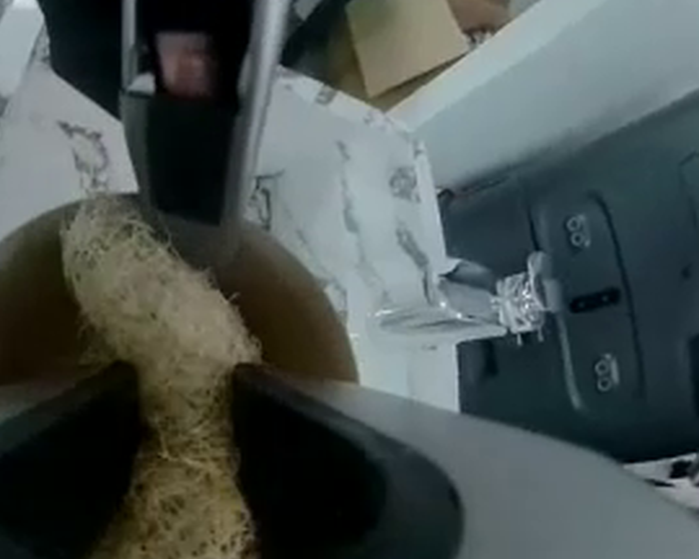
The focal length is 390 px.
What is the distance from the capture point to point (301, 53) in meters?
0.875

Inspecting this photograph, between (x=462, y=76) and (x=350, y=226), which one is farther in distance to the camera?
(x=462, y=76)

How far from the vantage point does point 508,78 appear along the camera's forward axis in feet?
2.391

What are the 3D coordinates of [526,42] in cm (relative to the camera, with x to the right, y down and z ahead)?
(36.1, -40.6, 67.4)

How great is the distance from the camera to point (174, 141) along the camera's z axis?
0.072 meters

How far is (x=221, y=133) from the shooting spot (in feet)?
0.233

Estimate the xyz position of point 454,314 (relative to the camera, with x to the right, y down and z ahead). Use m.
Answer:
(0.061, 0.021, 0.245)

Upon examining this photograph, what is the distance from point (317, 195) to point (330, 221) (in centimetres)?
4.0

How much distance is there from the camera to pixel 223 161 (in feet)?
0.253

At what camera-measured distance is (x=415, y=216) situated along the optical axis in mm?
430

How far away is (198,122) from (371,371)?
0.335m

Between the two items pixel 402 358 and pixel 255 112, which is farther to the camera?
pixel 402 358

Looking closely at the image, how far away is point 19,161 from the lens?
0.267 metres

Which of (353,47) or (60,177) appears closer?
(60,177)

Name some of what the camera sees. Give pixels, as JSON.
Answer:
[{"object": "large dark machine", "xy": [692, 260]}]

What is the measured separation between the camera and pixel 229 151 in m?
0.075

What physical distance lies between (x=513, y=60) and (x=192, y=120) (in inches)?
31.68
